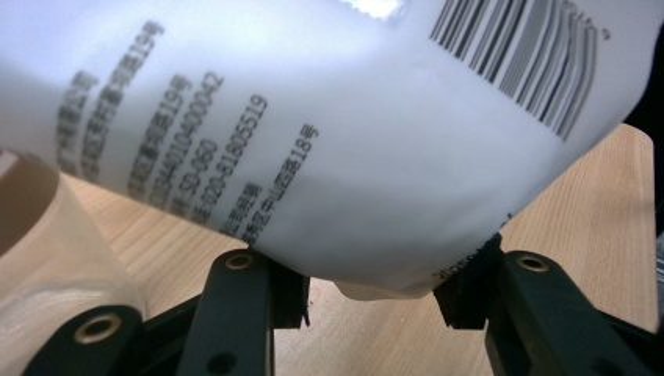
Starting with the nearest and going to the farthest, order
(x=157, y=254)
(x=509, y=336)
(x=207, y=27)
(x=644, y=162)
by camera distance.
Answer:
(x=207, y=27), (x=509, y=336), (x=157, y=254), (x=644, y=162)

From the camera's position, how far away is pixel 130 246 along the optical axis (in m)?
0.181

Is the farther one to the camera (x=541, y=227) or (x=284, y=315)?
(x=541, y=227)

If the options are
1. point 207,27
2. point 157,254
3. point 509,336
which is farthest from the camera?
point 157,254

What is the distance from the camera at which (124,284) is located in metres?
0.147

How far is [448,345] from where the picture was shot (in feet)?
0.468

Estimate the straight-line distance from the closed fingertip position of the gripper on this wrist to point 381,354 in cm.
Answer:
6.7

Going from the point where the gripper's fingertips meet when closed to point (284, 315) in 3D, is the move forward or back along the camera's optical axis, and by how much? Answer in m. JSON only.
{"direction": "back", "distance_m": 0.038}

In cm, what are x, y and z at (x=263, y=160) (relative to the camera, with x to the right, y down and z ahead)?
(-1.1, -0.4, 5.4)

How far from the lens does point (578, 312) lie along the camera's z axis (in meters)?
0.056

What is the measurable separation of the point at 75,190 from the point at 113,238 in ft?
0.195

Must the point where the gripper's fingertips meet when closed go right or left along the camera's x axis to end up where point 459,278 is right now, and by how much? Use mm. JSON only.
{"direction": "right", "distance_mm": 18}

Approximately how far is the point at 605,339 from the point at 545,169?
1.11 inches

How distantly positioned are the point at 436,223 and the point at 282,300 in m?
0.037

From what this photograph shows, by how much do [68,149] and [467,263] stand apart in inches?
2.92

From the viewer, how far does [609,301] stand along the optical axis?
0.523 feet

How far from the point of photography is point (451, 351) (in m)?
0.141

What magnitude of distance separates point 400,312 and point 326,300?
3.4 centimetres

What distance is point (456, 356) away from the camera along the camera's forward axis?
0.457ft

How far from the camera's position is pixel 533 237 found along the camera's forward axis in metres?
0.189

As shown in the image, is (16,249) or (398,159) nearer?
(398,159)

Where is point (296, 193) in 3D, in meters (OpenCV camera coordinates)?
(-0.006, 0.001, 0.057)

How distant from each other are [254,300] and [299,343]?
0.312ft

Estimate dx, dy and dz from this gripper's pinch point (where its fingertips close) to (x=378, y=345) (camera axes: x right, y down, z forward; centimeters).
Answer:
(1.0, 5.8, 2.9)

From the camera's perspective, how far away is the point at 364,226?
60mm

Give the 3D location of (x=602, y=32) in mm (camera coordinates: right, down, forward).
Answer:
(46, -26, 57)

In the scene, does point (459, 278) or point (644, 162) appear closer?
point (459, 278)
